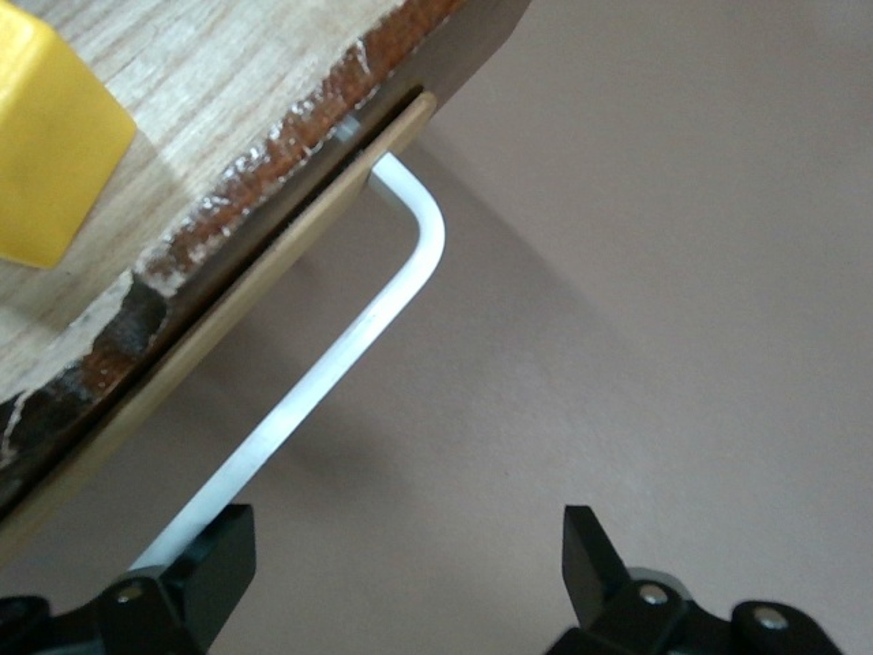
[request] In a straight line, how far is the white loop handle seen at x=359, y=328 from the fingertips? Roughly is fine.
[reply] about 0.07 m
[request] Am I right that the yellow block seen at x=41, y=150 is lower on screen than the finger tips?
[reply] no
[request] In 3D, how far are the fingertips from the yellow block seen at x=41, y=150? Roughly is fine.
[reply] about 0.14 m
